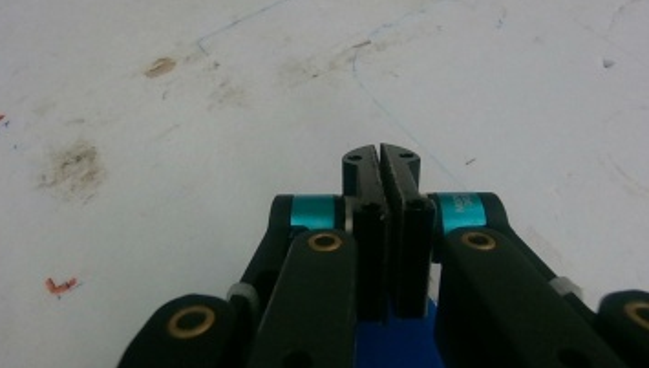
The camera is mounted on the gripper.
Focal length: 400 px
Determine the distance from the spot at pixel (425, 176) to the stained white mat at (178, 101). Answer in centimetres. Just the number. 12.4
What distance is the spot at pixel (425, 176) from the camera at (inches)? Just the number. 6.7
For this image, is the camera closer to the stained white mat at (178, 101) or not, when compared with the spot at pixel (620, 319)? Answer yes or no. No
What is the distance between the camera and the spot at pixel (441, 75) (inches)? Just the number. 7.9
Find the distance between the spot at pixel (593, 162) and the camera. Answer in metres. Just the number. 0.172
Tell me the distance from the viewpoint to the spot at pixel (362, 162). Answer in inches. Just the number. 4.3
